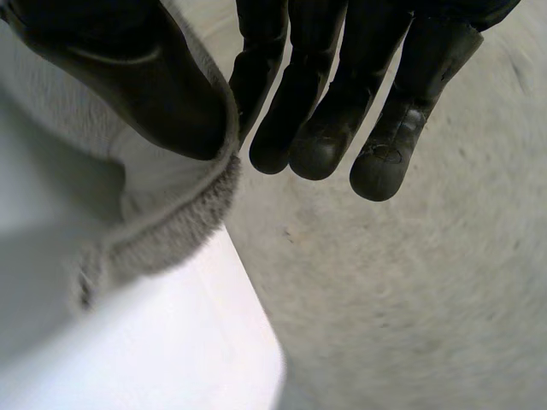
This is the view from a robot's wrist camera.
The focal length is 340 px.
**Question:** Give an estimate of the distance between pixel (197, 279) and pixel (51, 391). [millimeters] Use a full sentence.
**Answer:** The direct distance between pixel (197, 279) and pixel (51, 391) works out to 252 mm.

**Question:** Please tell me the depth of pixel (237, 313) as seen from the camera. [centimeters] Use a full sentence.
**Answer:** The depth of pixel (237, 313) is 60.8 cm.

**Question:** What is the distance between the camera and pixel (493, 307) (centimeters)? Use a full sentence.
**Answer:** The range from the camera to pixel (493, 307) is 58.1 cm.

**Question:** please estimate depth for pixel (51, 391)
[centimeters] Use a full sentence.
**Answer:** From where the picture was taken, pixel (51, 391) is about 32.7 cm away.

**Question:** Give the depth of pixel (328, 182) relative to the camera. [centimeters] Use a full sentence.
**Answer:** Pixel (328, 182) appears at a camera distance of 62.2 cm.

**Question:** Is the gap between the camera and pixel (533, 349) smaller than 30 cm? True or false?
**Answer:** false

